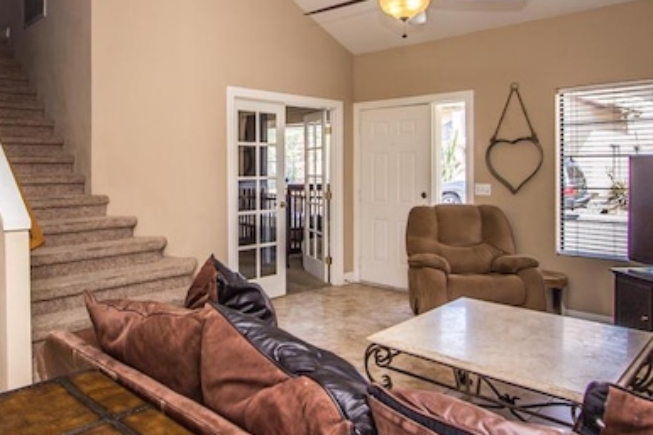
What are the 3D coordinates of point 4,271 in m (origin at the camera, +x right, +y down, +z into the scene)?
(-1.65, 0.28, 2.53)

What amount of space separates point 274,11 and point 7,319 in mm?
3662

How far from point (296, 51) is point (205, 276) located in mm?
3524

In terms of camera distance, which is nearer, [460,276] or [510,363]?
[510,363]

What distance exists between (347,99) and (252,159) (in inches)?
61.3

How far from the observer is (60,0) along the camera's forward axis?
15.4 feet

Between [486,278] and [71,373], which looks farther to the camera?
[486,278]

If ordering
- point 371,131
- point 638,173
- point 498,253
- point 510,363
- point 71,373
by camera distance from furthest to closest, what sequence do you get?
1. point 371,131
2. point 498,253
3. point 638,173
4. point 510,363
5. point 71,373

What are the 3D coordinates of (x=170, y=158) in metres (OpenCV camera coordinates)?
(-1.34, -0.51, 4.27)

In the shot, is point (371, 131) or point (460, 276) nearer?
point (460, 276)

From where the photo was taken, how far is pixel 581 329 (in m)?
2.89

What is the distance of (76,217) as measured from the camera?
413 cm

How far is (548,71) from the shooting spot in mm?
4656

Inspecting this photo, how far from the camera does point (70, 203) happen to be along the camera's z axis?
161 inches

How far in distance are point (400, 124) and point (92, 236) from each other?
10.8 feet

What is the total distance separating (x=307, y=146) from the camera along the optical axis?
6021mm

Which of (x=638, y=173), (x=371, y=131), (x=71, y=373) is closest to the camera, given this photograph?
(x=71, y=373)

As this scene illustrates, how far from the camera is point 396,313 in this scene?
15.9 ft

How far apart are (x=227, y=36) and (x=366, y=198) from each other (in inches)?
94.6

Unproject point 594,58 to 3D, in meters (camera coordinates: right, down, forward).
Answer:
(2.20, -1.33, 4.44)

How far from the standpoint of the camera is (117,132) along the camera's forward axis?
14.3ft

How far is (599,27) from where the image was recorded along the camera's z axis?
439 cm

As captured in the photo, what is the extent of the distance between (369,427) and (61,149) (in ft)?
15.3
